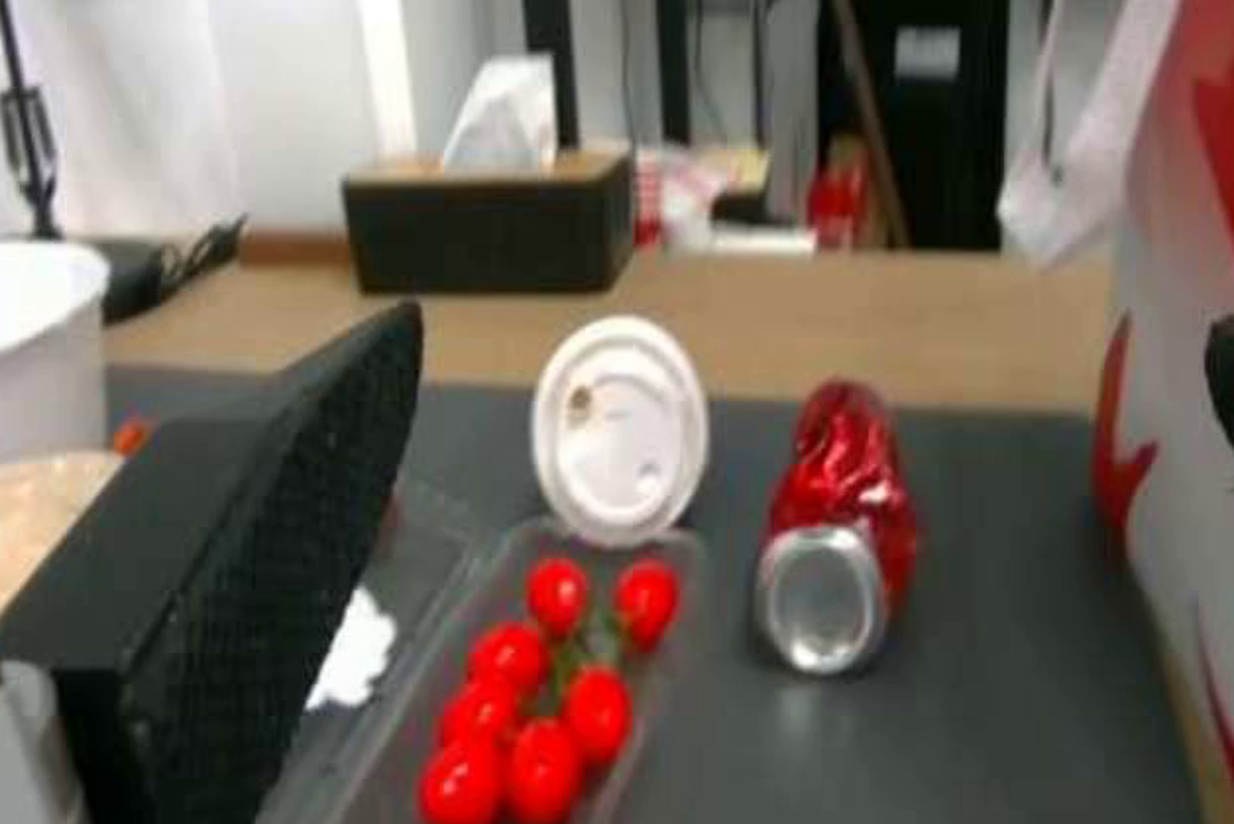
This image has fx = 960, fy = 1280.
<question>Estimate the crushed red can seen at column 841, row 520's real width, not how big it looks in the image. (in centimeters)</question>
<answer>roughly 7.0 centimeters</answer>
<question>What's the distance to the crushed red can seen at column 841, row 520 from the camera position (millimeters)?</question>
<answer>It's 439 millimeters away.</answer>
